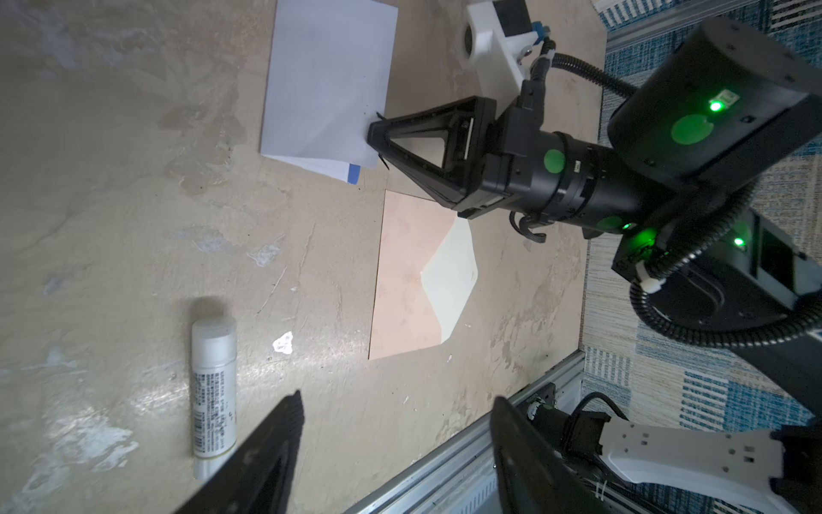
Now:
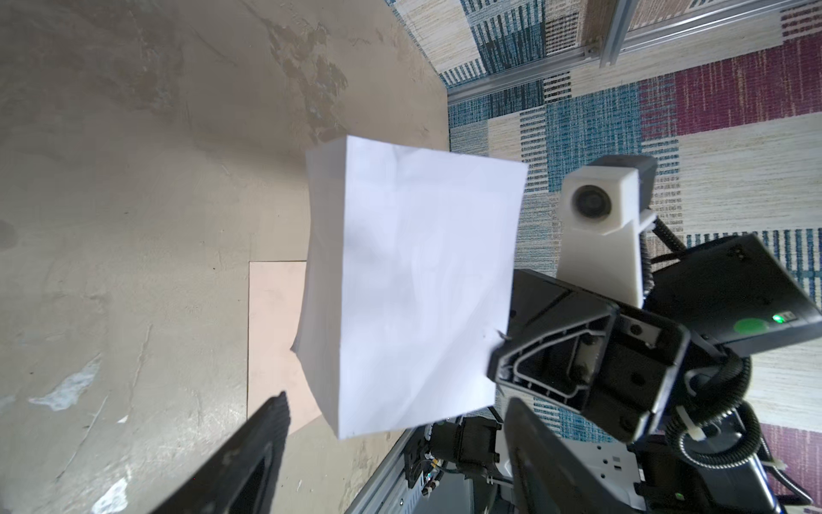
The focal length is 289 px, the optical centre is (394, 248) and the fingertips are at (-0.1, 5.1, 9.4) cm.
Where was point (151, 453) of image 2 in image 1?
[307, 322]
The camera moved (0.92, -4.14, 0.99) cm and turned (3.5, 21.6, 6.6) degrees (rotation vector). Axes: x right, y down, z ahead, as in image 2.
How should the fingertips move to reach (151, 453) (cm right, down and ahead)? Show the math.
Match in image 1: (307, 322)
Lens distortion: small
Without the rotation = (307, 322) rotated by (-3.5, -21.6, -6.6) degrees = (176, 379)
Shift in y = 379 - 453 = -74 px
Pixels from centre = 379 - 248 = 131 px
Depth = (focal length × move down - pixels from centre × move ahead) / shift = (289 × (-4.14) - 131 × 0.99) / (-74) = (-1196.46 - 129.69) / (-74) = -1326.15 / (-74) = 17.9 cm
Right of the camera ≈ -15.1 cm
Down from the camera ≈ 11.9 cm
Offset = (right, down, depth) - fingertips = (-15.1, 11.9, 17.9) - (-0.1, 5.1, 9.4) = (-15.0, 6.8, 8.5) cm
Would closing now pinch that exact spot? no
